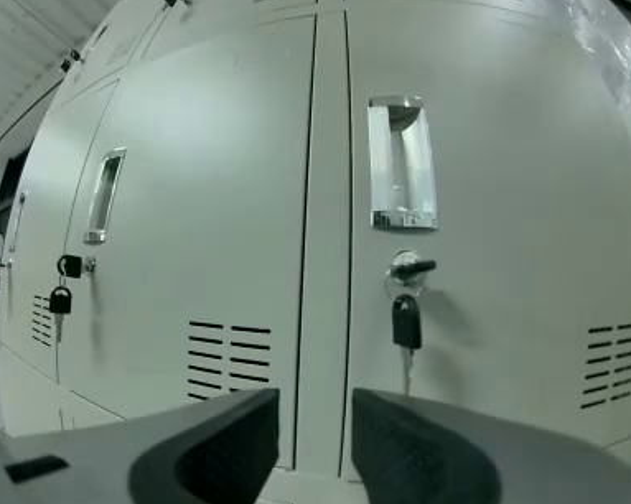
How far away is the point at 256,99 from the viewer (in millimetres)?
200

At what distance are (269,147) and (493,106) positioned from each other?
0.576 feet

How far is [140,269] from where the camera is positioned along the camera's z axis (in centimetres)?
18.7

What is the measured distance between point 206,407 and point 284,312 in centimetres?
8.8

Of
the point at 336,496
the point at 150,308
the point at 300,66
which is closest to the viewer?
the point at 336,496

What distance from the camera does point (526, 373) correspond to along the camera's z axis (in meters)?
0.113

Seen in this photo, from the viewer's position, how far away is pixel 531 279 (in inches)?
4.88

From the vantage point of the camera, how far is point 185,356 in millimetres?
164

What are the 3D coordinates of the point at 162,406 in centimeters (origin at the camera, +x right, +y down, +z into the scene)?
(-12.3, 12.3, 15.9)

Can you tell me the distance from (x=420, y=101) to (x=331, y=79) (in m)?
0.077

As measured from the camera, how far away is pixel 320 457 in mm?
134

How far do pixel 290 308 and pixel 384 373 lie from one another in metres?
0.071

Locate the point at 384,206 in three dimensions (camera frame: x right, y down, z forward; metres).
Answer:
(0.045, -0.030, 0.158)

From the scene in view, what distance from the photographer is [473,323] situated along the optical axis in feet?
0.411

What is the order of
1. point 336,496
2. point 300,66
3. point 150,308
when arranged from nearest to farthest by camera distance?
point 336,496 → point 150,308 → point 300,66

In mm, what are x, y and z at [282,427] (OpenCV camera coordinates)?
(-22, 117, 143)

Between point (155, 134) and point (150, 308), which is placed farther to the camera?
point (155, 134)

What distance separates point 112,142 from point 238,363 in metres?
0.288

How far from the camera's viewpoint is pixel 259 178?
0.182 metres

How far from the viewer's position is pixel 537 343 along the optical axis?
0.116 metres

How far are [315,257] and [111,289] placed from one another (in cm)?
19.4

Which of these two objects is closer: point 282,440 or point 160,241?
point 282,440
